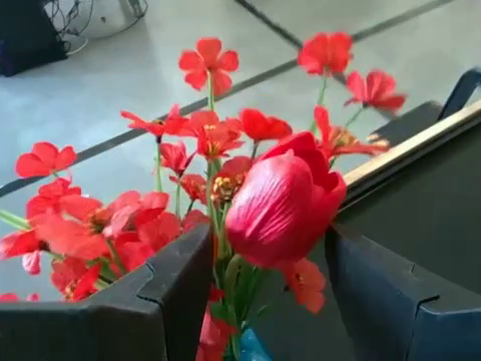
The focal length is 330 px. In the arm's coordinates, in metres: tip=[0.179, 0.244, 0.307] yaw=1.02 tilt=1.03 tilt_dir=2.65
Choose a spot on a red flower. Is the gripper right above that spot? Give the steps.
Red flower: pixel (292, 195)
Going straight down, the gripper lands at: (273, 240)
Error right in the image ≈ 0.007 m
Error up in the image ≈ 0.004 m
Image right, in the arm's axes = (cos(yaw), sin(yaw)) = (cos(1.02), sin(1.02)) = (0.523, 0.852)
Image up, in the arm's axes = (-sin(yaw), cos(yaw)) = (-0.852, 0.523)
Move = error right × image right + error up × image up = 0.007 × (0.523, 0.852) + 0.004 × (-0.852, 0.523) = (0.000, 0.008) m
Goal = tip + move = (0.179, 0.244) + (0.000, 0.008) = (0.179, 0.252) m
Distance to move = √(0.000² + 0.008²) = 0.008 m
Lined up (within 0.02 m)? 0.008 < 0.02, so yes
